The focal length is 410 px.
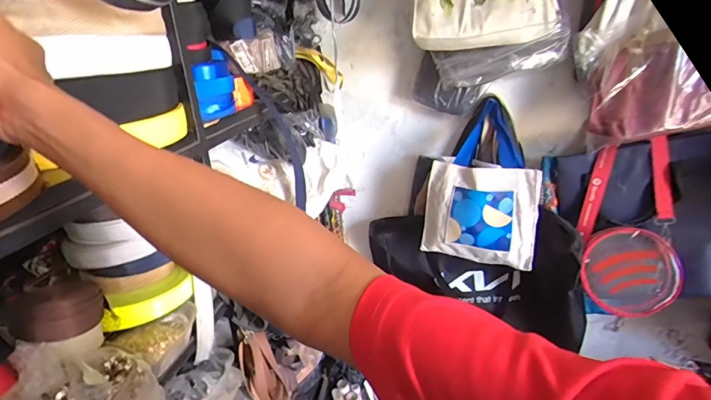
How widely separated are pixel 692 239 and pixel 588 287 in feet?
0.864

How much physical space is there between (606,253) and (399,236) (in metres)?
0.517

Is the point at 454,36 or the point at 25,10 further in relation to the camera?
the point at 454,36

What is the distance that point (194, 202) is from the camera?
0.868ft

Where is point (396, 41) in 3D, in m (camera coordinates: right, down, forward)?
(0.099, -0.387, 0.999)

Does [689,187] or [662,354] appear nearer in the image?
[689,187]

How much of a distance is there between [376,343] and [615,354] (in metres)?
1.401

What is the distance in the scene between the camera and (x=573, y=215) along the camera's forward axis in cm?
112.8

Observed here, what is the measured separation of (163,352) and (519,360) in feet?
1.504

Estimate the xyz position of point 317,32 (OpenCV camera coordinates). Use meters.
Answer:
(-0.094, -0.415, 1.016)

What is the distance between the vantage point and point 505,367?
203mm

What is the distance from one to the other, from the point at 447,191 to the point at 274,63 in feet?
1.704

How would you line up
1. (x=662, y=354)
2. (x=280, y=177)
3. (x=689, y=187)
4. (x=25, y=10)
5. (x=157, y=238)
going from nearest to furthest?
(x=157, y=238) < (x=25, y=10) < (x=280, y=177) < (x=689, y=187) < (x=662, y=354)

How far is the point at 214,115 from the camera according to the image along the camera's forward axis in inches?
26.10

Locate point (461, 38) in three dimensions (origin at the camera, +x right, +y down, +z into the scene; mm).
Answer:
(224, -342, 867)

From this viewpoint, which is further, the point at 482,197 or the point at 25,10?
the point at 482,197

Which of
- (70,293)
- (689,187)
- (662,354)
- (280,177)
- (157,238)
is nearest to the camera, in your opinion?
(157,238)

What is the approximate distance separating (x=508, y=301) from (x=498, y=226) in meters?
0.313

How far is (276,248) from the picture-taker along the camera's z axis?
0.260 m

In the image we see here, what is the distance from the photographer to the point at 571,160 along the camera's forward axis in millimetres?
1018

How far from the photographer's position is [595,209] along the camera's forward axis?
1.050 metres

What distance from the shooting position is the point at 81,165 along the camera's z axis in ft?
0.920

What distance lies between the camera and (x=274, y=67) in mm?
855
